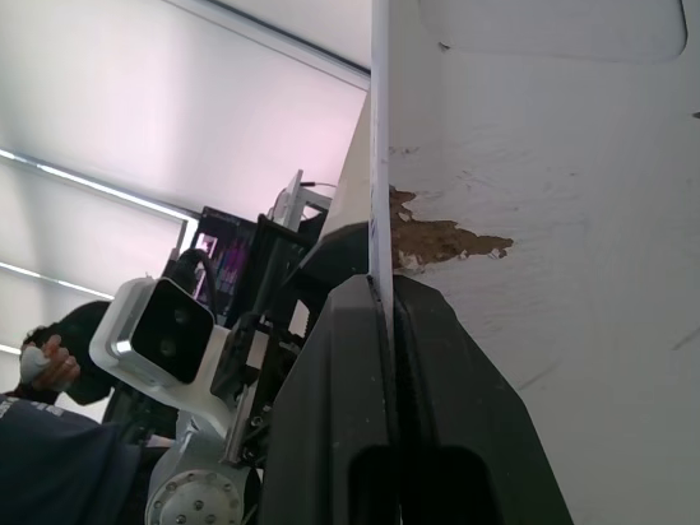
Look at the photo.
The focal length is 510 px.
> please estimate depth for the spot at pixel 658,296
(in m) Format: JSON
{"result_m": 0.128}
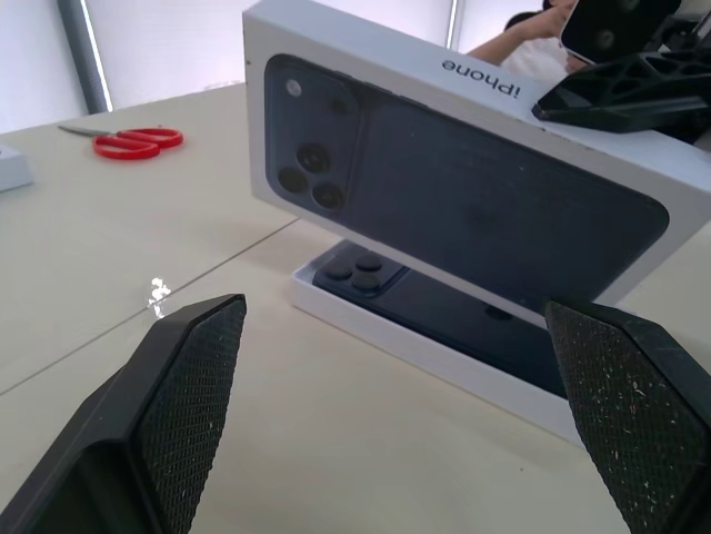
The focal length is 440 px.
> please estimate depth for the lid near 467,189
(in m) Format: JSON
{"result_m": 0.162}
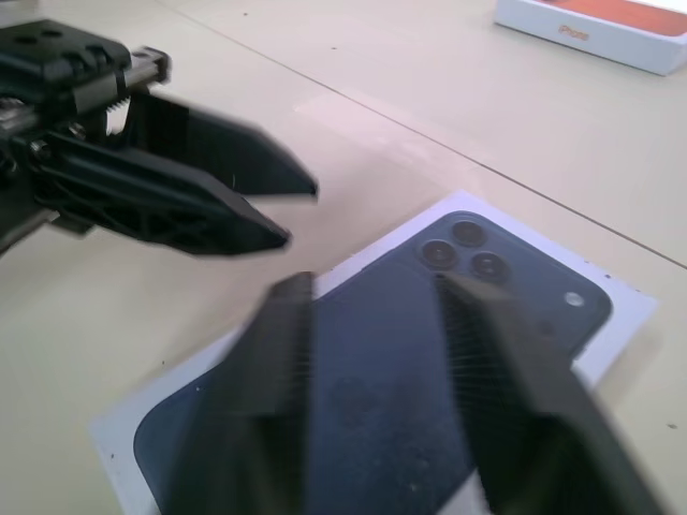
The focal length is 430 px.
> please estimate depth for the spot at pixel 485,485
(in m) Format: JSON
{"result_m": 0.070}
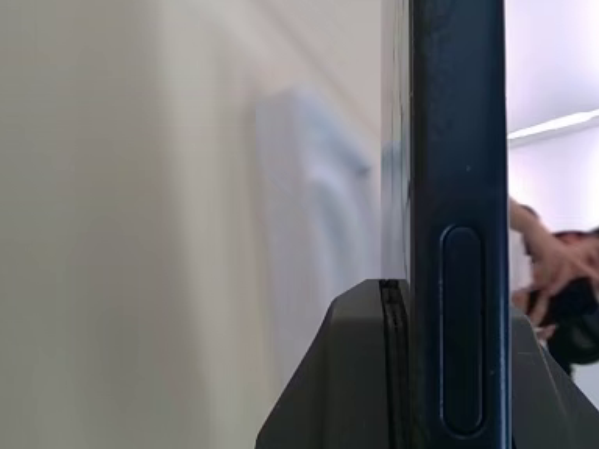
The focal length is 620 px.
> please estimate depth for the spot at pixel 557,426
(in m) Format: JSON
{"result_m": 0.065}
